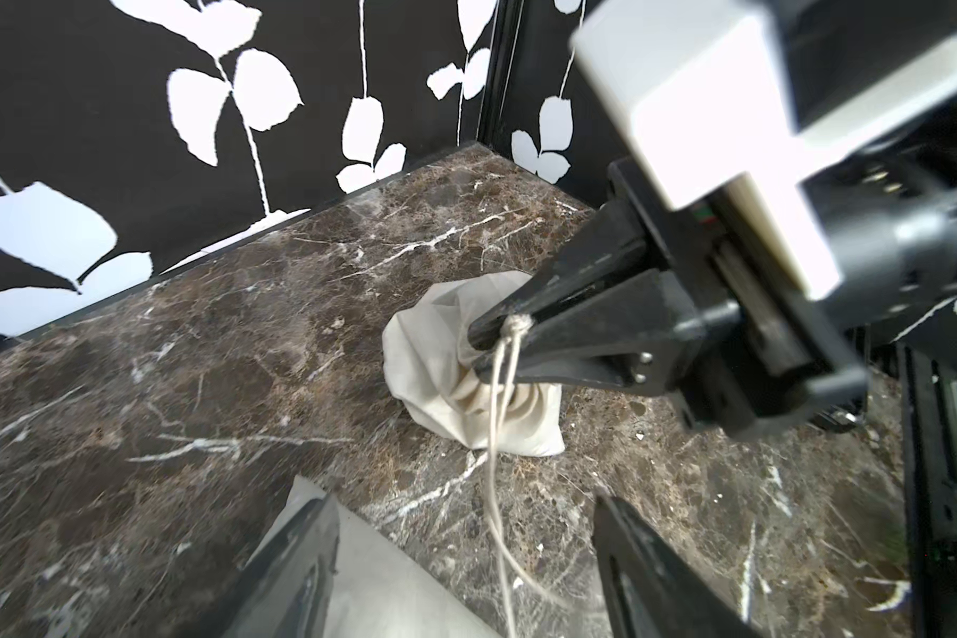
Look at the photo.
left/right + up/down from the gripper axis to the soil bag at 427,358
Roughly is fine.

2 centimeters left, 4 centimeters down.

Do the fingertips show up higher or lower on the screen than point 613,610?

Higher.

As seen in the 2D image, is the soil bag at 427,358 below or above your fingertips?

Above.

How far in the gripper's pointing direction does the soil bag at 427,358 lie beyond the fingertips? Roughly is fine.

12 centimeters.

